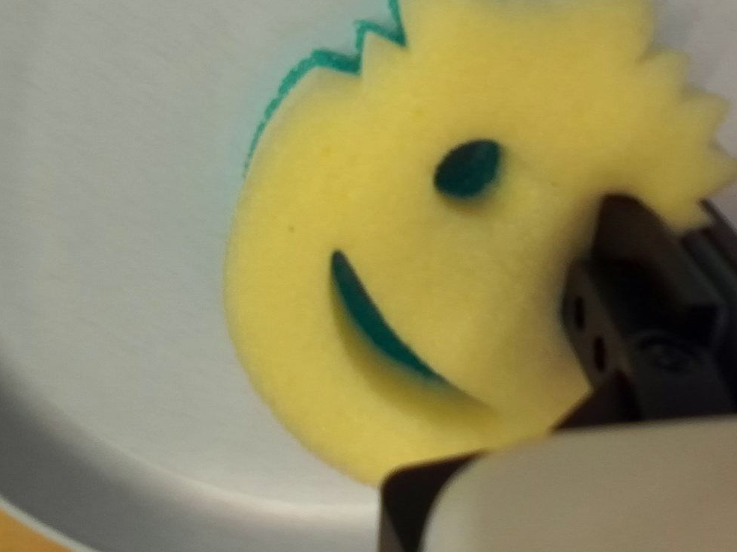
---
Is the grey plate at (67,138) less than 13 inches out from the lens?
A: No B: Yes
B: Yes
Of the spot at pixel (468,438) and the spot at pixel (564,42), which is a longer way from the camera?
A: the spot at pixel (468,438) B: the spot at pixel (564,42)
A: the spot at pixel (468,438)
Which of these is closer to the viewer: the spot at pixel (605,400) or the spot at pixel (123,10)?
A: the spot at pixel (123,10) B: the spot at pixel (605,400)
B: the spot at pixel (605,400)
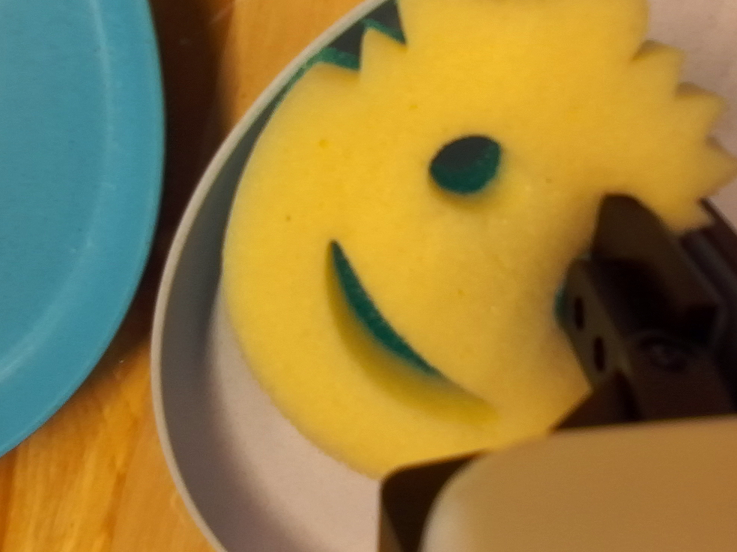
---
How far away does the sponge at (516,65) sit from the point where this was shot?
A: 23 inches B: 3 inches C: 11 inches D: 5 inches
D: 5 inches
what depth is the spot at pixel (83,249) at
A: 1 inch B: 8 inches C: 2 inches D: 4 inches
B: 8 inches
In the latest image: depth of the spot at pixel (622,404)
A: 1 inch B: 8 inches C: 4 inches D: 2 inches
C: 4 inches
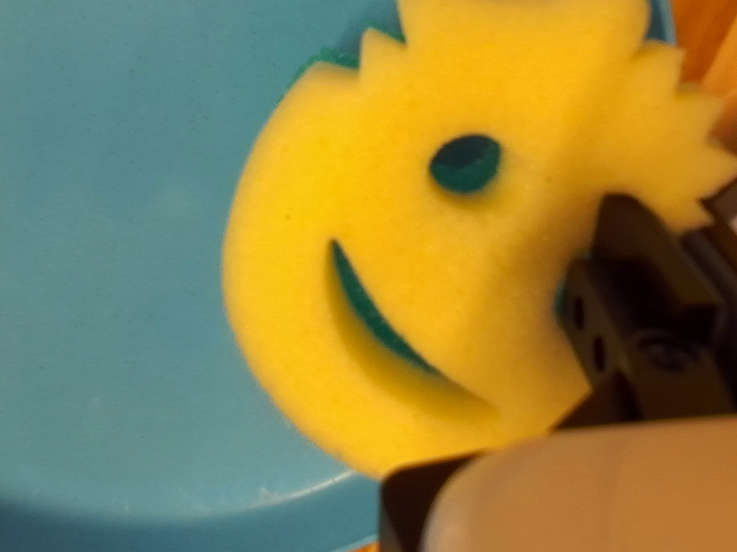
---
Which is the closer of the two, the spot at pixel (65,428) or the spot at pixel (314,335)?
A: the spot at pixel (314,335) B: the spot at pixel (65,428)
A: the spot at pixel (314,335)
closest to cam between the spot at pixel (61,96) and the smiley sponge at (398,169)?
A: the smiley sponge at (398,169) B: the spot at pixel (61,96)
A: the smiley sponge at (398,169)
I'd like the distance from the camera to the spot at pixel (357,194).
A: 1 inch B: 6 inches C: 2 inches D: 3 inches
B: 6 inches
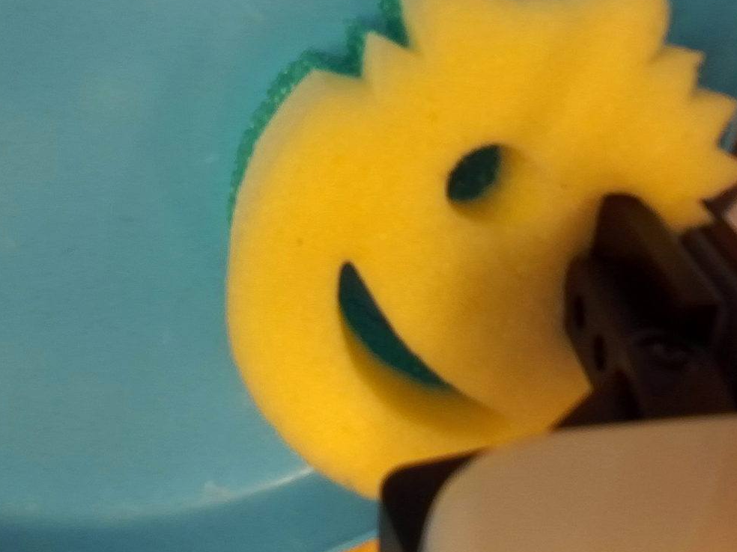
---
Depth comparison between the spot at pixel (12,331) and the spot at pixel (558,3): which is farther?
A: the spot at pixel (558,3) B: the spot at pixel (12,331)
B: the spot at pixel (12,331)
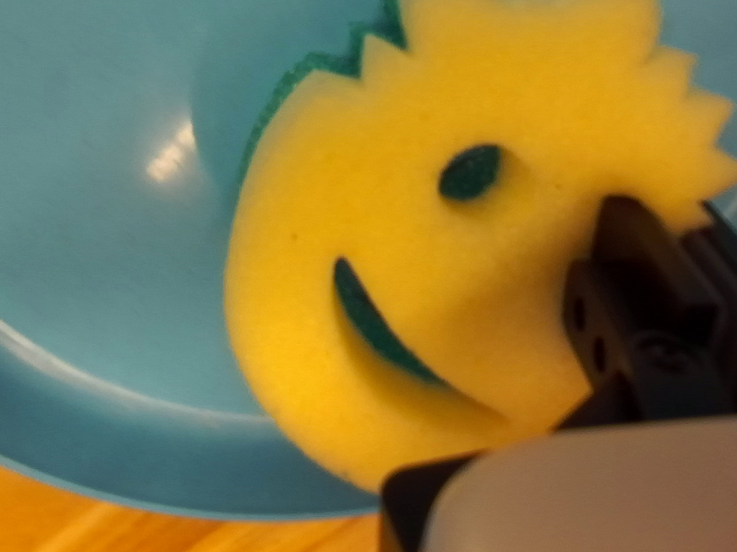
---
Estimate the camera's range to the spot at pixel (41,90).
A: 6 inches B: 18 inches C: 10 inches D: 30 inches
A: 6 inches
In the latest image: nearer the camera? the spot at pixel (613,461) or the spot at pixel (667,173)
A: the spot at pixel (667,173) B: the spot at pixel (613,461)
B: the spot at pixel (613,461)
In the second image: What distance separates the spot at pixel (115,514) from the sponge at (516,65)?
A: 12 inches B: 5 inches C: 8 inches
C: 8 inches
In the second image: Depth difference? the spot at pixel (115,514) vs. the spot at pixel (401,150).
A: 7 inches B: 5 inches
B: 5 inches
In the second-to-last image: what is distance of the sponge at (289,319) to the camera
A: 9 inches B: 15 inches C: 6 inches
C: 6 inches
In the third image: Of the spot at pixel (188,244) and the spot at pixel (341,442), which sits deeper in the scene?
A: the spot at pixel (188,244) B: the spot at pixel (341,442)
A: the spot at pixel (188,244)
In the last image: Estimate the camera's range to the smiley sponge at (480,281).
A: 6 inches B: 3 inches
A: 6 inches
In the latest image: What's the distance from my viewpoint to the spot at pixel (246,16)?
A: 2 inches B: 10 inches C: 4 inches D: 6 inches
D: 6 inches
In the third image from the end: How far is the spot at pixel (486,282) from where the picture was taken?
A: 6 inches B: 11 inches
A: 6 inches
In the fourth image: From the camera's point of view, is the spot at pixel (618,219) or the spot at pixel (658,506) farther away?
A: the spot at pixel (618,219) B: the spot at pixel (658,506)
A: the spot at pixel (618,219)
